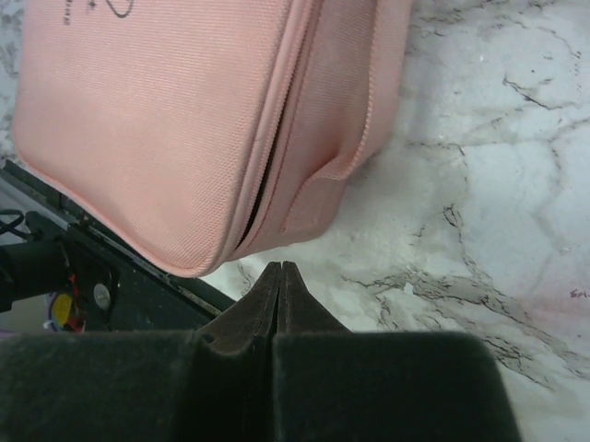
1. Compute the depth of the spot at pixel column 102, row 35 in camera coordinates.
18.0 centimeters.
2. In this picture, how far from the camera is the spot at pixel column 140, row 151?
17.7 centimeters.
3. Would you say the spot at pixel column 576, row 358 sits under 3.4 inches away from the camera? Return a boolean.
False
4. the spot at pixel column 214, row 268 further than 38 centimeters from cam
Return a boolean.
False
